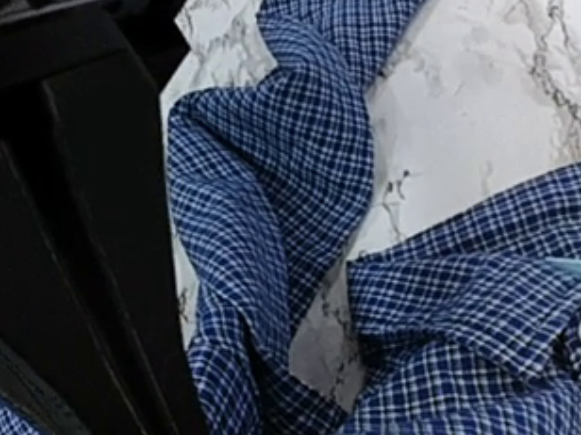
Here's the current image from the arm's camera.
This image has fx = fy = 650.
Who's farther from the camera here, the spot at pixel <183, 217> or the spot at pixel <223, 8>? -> the spot at pixel <223, 8>
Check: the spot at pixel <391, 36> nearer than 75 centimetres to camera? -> yep
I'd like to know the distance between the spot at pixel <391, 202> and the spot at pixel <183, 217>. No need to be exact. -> 9 centimetres
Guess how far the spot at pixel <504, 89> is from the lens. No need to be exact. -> 31 centimetres
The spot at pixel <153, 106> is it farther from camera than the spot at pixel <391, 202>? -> nope
